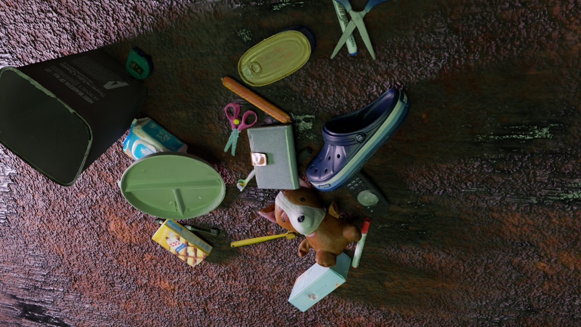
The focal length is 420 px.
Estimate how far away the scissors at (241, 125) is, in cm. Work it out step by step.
Opposite edges: (234, 102), (234, 155)
True size across the view ≈ 11.2 cm
Apparent size = 155 - 102 = 53 px
Distance from the camera = focal length · true size / apparent size = 420 · 11.2 / 53 = 88.8 cm
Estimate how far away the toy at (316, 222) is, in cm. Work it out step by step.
Opposite edges: (280, 191), (340, 254)
True size across the view ≈ 18.4 cm
Apparent size = √((340 - 280)² + (254 - 191)²) = 87 px
Distance from the camera = focal length · true size / apparent size = 420 · 18.4 / 87 = 88.8 cm
